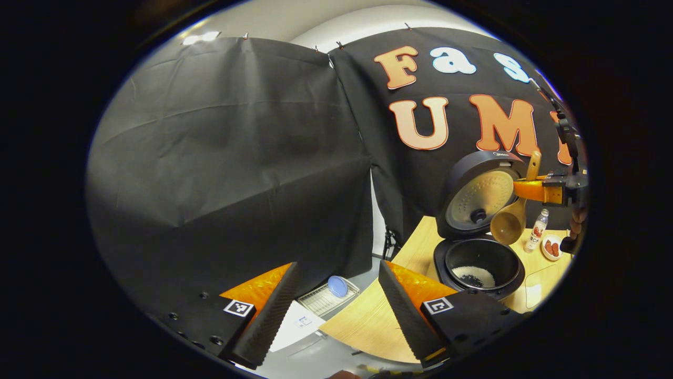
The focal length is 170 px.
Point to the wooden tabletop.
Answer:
[367, 321]

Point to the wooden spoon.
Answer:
[509,224]

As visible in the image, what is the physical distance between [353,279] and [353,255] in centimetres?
33.7

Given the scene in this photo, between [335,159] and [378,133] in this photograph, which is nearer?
[335,159]

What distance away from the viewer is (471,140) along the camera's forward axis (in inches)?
23.24

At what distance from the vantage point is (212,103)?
0.416 m

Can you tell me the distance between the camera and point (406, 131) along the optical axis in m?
0.884

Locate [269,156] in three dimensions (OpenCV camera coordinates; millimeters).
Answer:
(-254, -151, 596)

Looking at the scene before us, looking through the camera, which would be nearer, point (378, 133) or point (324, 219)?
point (324, 219)

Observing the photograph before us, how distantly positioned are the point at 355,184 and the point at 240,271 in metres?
0.802

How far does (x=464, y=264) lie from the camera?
0.332 m

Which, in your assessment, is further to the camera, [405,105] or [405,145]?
[405,145]

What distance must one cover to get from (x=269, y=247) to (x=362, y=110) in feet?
3.571

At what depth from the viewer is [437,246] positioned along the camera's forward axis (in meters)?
0.372

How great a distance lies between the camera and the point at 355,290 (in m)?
1.086

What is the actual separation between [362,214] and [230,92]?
113.5 cm

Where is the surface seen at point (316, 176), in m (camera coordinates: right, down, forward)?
(-0.087, -0.074, 0.759)

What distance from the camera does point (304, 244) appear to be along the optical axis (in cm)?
76.0

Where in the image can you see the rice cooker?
(475, 248)

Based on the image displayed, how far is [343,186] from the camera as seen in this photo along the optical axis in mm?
909
